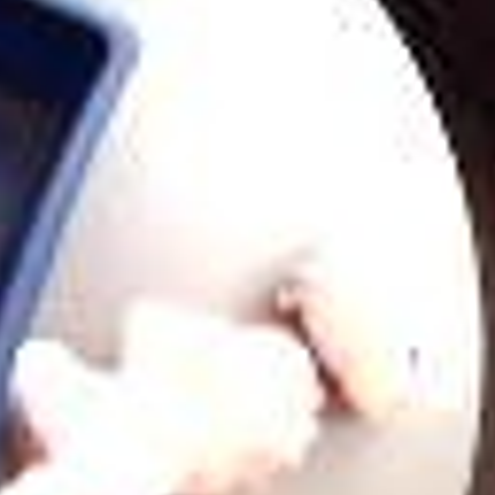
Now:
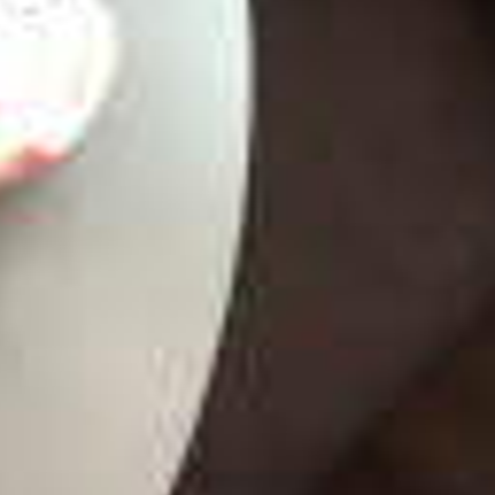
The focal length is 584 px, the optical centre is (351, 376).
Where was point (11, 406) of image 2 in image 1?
out of view
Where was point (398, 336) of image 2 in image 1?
out of view
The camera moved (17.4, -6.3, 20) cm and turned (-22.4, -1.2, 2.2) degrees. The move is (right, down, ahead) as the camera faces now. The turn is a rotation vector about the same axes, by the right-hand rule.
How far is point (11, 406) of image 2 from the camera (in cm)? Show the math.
In image 1: out of view, so can't triangulate
Estimated depth ≈ 26.5 cm
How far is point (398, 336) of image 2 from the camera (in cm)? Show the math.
In image 1: out of view, so can't triangulate
Estimated depth ≈ 103.1 cm
